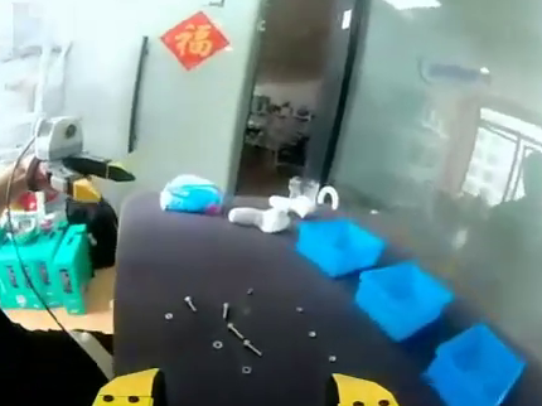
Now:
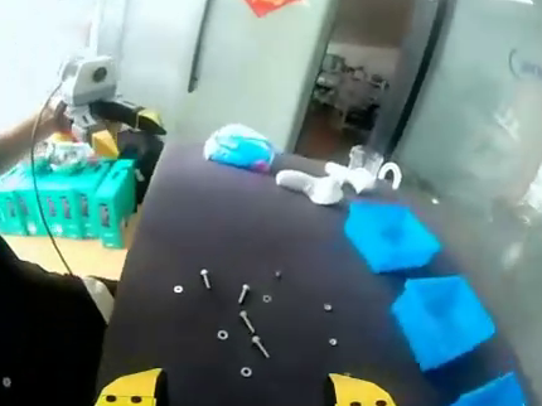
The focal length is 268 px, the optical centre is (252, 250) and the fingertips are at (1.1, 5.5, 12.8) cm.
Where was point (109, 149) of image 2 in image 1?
[92, 194]
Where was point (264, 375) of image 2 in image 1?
[262, 372]
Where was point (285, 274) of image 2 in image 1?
[256, 290]
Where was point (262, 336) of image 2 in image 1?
[251, 339]
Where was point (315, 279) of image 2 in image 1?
[282, 290]
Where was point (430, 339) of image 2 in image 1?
[396, 315]
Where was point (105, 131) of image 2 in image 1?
[85, 179]
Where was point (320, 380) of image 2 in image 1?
[322, 378]
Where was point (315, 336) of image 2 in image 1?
[296, 332]
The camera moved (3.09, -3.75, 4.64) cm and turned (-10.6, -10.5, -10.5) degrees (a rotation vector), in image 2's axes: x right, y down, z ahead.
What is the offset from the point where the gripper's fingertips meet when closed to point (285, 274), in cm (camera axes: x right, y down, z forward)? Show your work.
Match in image 1: (256, 290)
Lens distortion: small
Corrected for the turn = (256, 290) rotated by (10.6, 10.5, 10.5) degrees = (302, 245)
Shift in y = 245 - 274 = -29 px
Pixels from centre = 245 - 250 = -5 px
Depth = (focal length · move down - pixels from centre · move ahead) / shift = (268 · (-3.75) - (-5) · 4.64) / (-29) = (-1005 - (-23.2)) / (-29) = -981.8 / (-29) = 33.9 cm
Right of the camera = (x - centre x) · depth / focal length = (285 - 252) · 33.9 / 268 = 4.2 cm
Down from the camera = (y - centre y) · depth / focal length = (274 - 250) · 33.9 / 268 = 3.0 cm
From the fingertips = (right, down, depth) - fingertips = (4.2, 3.0, 33.9) - (1.1, 5.5, 12.8) = (3.1, -2.5, 21.1) cm
Between the fingers? no
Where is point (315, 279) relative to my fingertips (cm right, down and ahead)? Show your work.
Match in image 1: (282, 290)
Lens distortion: small
Corrected for the turn = (282, 290) rotated by (10.6, 10.5, 10.5) degrees = (329, 250)
Shift in y = 250 - 279 = -29 px
Pixels from centre = 250 - 250 = 0 px
Depth = (focal length · move down - pixels from centre · move ahead) / shift = (268 · (-3.75) - 0 · 4.64) / (-29) = (-1005 - 0) / (-29) = -1005 / (-29) = 34.7 cm
Right of the camera ≈ 8.3 cm
Down from the camera ≈ 3.8 cm
From the fingertips = (right, down, depth) - fingertips = (8.3, 3.8, 34.7) - (1.1, 5.5, 12.8) = (7.2, -1.7, 21.9) cm
Between the fingers? no
